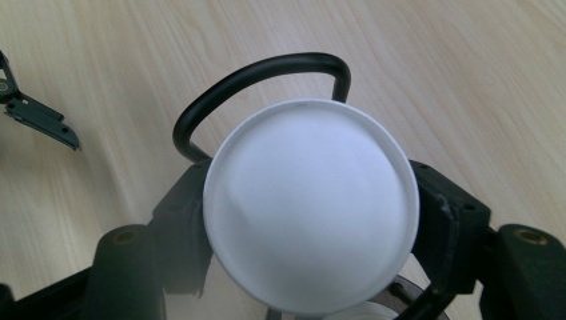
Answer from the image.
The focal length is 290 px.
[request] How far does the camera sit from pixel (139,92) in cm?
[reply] 23.9
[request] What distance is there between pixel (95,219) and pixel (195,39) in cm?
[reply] 16.6
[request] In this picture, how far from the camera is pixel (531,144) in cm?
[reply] 20.8
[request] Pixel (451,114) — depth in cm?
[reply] 21.6
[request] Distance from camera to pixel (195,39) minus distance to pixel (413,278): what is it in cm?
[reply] 4.6
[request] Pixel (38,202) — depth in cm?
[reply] 22.8
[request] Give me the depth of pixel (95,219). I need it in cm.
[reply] 22.2
